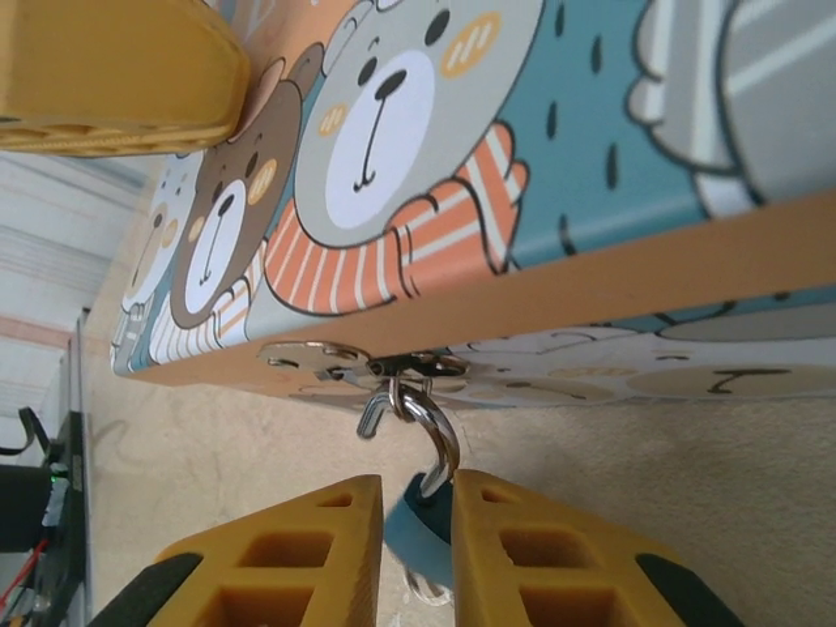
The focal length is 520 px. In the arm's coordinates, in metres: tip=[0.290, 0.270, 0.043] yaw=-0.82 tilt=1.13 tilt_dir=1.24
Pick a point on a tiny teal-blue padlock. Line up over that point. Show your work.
Tiny teal-blue padlock: pixel (408, 525)
Spot straight below the gripper: (523, 508)
Error right in the picture ~ -0.011 m
Error up in the picture ~ -0.005 m
Picture right, in the arm's axes = (cos(yaw), sin(yaw)) = (cos(-0.82), sin(-0.82)) = (0.682, -0.731)
Picture up, in the arm's axes = (-sin(yaw), cos(yaw)) = (0.731, 0.682)
Move = error right * picture right + error up * picture up = -0.011 * (0.682, -0.731) + (-0.005) * (0.731, 0.682) = (-0.011, 0.005) m
New position = tip + move = (0.290, 0.270) + (-0.011, 0.005) = (0.279, 0.275) m
Length of the move = sqrt((-0.011)**2 + 0.005**2) = 0.012 m
Lined up before the move (within 0.02 m)? 0.012 < 0.02, so yes
